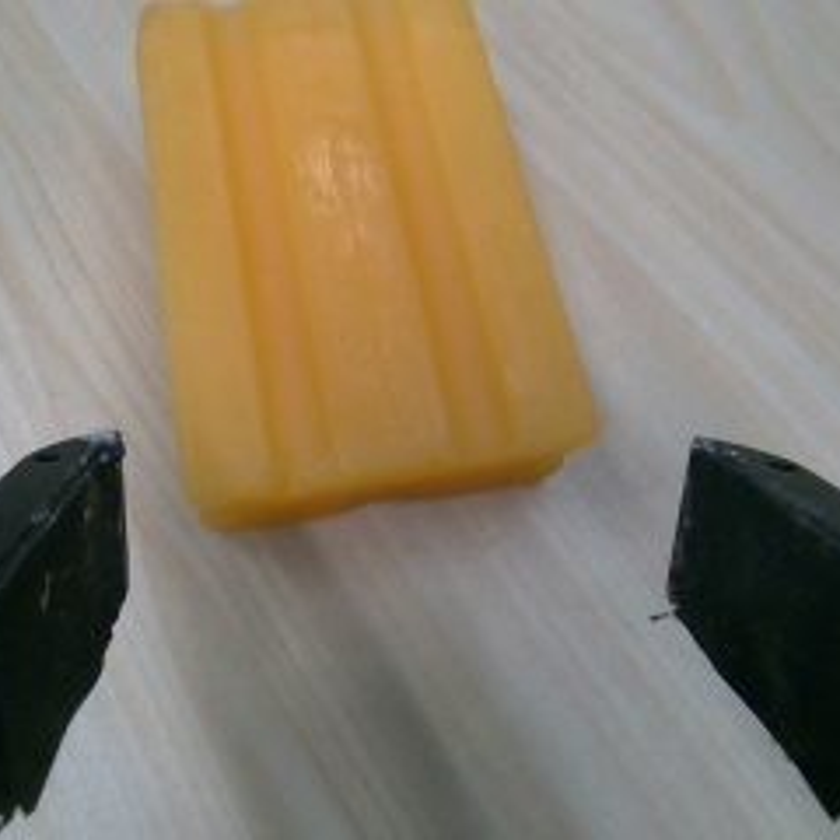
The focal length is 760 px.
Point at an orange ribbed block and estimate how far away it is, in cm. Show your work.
Pixel: (372, 355)
Edge pixels: (161, 274), (530, 212)
Size in pixels = √((530 − 161)² + (274 − 212)²) = 374 px
Real size ≈ 7.0 cm
Depth = focal length × real size / size in pixels = 760 × 7.0 / 374 = 14.2 cm
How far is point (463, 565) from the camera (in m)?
0.152
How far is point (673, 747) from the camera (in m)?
0.141
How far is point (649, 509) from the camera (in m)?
0.156
